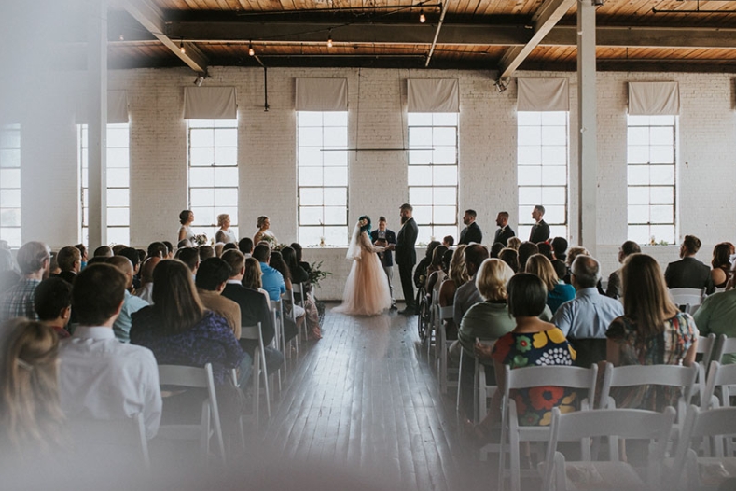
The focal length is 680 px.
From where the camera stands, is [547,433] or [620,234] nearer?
[547,433]

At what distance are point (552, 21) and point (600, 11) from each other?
1.42 meters

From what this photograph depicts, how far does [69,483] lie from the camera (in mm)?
2200

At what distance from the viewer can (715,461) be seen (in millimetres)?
2721

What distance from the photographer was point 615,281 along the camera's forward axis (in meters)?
5.11

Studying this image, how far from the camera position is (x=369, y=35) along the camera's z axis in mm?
10665

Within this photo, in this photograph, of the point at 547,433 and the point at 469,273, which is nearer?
the point at 547,433

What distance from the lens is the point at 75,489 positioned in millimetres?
2249

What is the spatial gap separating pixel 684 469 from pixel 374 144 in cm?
1087

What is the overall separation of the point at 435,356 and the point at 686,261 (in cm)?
265

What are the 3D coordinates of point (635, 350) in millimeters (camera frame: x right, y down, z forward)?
(1307, 512, 3324)

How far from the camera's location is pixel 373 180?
13038mm

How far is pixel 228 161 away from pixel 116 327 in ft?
30.3

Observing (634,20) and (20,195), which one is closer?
(634,20)

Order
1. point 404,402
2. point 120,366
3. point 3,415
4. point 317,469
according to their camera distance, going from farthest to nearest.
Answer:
point 404,402 → point 317,469 → point 120,366 → point 3,415

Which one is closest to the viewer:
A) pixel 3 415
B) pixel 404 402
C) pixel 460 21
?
pixel 3 415

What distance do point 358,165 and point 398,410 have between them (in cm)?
833

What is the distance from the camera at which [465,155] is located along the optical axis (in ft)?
43.0

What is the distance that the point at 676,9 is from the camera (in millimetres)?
10290

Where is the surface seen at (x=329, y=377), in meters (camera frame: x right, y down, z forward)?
(-0.36, 1.23, 6.37)

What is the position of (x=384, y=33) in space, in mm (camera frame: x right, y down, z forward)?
(264, -3341, 10688)

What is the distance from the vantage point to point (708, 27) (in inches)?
437

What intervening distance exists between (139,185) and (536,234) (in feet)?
24.7
